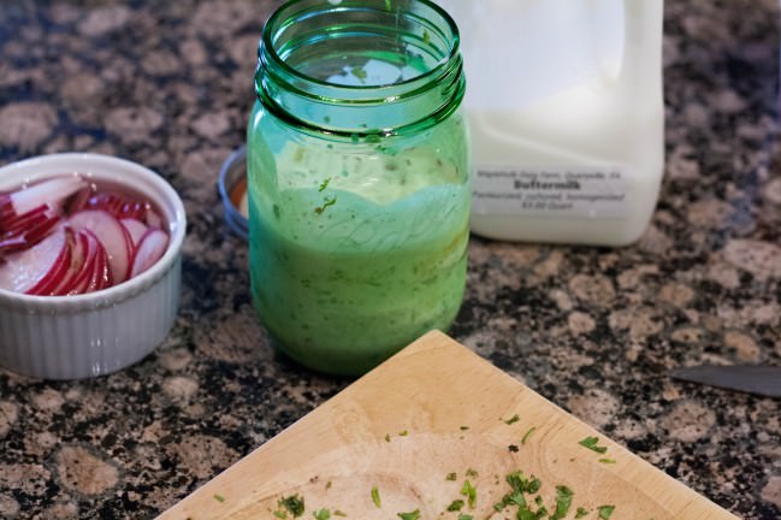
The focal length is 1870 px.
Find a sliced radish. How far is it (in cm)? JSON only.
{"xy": [46, 193], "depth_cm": 75.0}
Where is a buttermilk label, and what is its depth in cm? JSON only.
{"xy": [551, 191], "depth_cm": 79.5}
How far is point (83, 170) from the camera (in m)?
0.767
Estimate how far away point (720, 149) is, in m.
0.881
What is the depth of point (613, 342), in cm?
77.4
